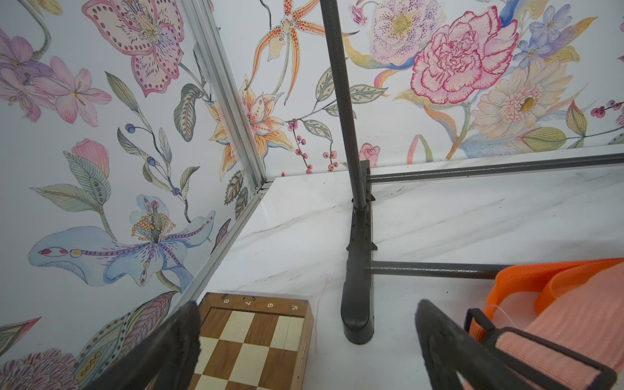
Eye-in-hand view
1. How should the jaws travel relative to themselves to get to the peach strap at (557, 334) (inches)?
Right 5.7 in, down 1.6 in and forward 0.6 in.
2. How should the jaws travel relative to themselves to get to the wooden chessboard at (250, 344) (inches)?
Left 2.0 in, down 4.1 in and forward 1.9 in.
